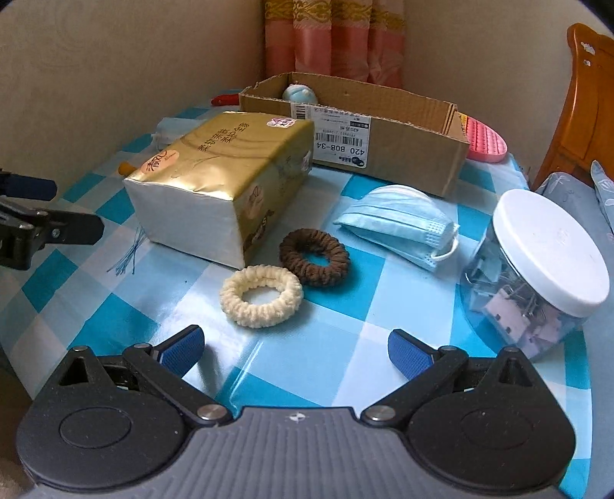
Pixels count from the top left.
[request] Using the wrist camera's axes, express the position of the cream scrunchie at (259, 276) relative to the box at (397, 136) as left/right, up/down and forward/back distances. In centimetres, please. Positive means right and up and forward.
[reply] -11.2, -12.1, -5.0
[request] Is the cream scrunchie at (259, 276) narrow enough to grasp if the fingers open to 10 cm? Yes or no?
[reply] yes
